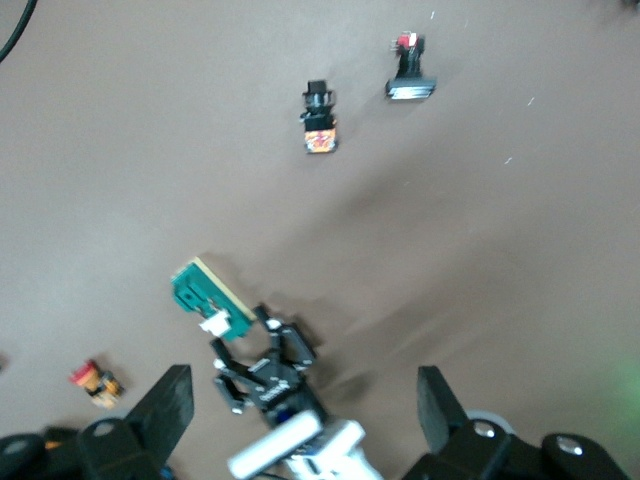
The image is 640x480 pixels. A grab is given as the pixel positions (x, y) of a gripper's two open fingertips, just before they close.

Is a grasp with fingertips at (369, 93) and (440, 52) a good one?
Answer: Yes

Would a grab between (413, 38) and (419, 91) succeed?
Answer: No

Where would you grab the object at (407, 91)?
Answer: [[396, 26], [421, 108]]

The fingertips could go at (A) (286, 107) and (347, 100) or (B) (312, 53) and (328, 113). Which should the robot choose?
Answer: A

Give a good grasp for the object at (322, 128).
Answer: [[292, 117], [343, 114]]

